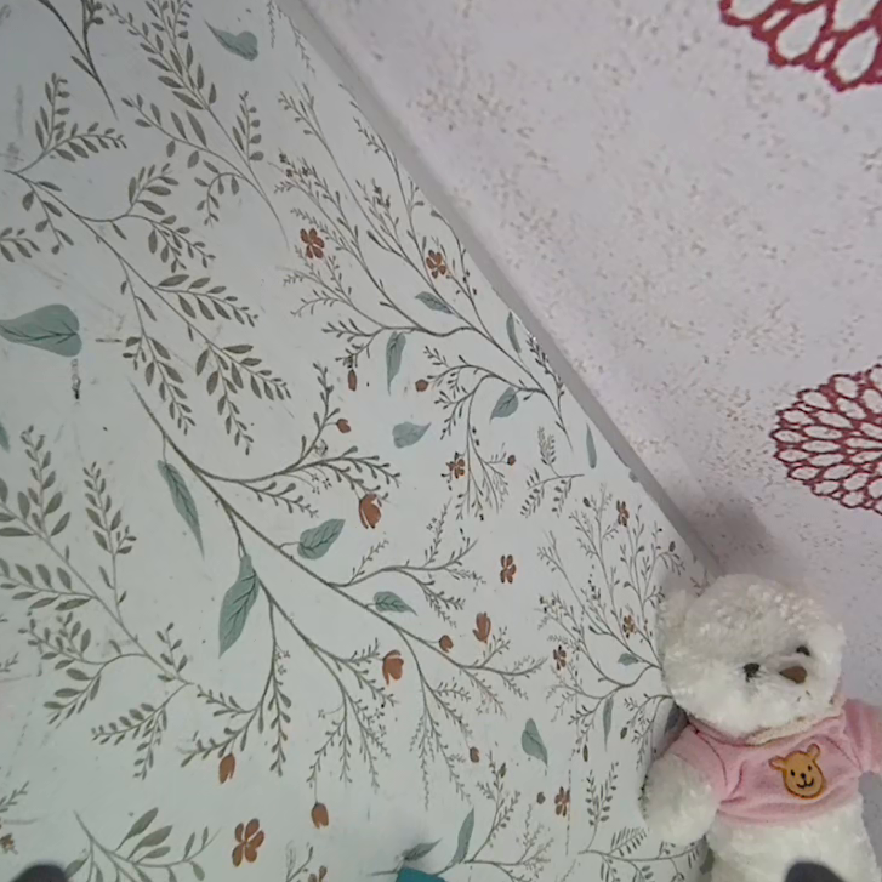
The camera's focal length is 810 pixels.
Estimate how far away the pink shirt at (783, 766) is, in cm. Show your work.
Real span ≈ 13.3 cm
Opposite edges: (704, 777), (881, 753)
Span in pixels = √((881 - 704)² + (777 - 753)²) = 179 px
Depth = focal length × real span / span in pixels = 810 × 13.3 / 179 = 60.2 cm
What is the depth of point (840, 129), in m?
0.41
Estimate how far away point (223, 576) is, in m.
0.35
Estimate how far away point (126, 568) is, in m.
0.32
